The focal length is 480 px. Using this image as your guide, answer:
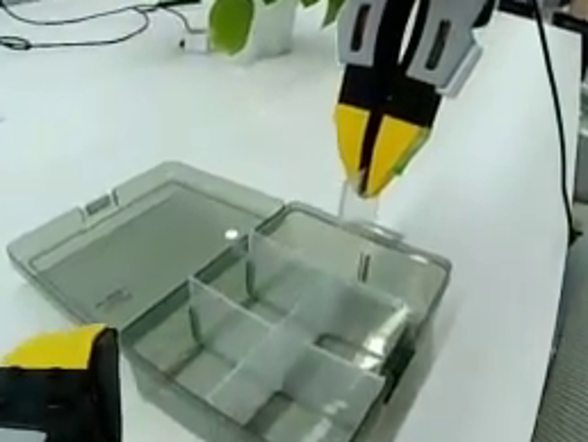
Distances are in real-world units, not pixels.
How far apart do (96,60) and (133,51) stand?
6.7 cm

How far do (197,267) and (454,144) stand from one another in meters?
0.36

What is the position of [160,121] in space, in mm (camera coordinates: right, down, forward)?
(-148, -102, 506)

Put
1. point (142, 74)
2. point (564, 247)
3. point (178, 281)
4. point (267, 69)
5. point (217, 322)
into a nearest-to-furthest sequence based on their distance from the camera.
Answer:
point (217, 322) < point (178, 281) < point (564, 247) < point (142, 74) < point (267, 69)

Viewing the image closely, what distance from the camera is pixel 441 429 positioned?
0.762 feet

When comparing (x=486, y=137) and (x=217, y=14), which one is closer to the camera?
(x=486, y=137)

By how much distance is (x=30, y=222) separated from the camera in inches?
13.36

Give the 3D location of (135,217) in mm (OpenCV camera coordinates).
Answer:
(-112, 1, 328)

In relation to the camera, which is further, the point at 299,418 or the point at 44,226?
the point at 44,226

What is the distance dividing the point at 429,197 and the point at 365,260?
0.15 m

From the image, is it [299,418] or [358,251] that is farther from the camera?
[358,251]

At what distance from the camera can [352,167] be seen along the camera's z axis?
0.820ft

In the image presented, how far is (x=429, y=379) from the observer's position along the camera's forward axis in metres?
0.26

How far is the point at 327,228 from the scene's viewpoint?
1.028ft

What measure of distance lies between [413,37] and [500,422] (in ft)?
0.70

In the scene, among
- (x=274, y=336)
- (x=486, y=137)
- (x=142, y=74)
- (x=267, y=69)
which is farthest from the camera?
(x=267, y=69)

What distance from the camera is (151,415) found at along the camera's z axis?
229 millimetres

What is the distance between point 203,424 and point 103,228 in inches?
6.45

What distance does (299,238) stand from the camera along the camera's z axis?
0.33 meters

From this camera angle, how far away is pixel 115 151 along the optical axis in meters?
0.44

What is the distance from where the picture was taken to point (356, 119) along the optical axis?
0.24m

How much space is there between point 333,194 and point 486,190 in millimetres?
156

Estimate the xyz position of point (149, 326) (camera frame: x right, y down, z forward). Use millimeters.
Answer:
(-75, 56, 235)
